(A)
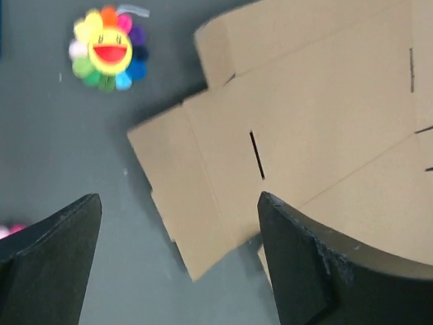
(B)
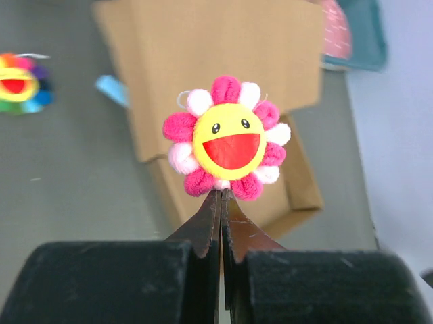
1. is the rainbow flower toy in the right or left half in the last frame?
left
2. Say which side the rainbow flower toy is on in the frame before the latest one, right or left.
left
